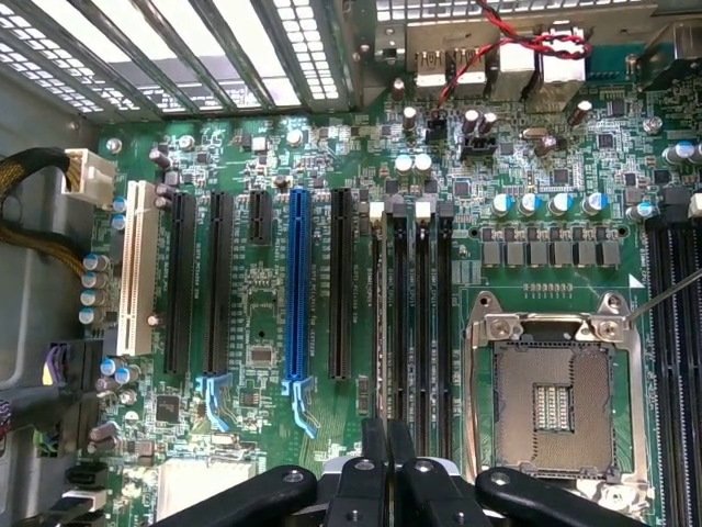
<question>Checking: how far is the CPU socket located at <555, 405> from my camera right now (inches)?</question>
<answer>I'd estimate 7.5 inches.</answer>
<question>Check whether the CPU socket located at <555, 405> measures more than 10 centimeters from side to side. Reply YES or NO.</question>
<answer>NO.</answer>
